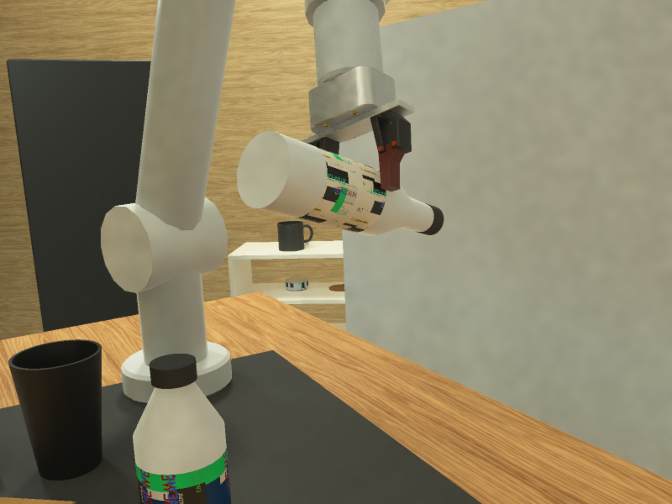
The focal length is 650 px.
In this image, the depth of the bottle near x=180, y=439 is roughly 414 mm.
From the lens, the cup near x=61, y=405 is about 576 mm away.
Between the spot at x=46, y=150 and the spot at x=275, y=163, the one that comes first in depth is the spot at x=275, y=163.
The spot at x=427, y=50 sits 1039 mm from the camera.
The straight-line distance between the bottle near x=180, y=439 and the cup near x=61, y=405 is 217 mm.
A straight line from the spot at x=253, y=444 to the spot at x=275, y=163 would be 305 mm long.
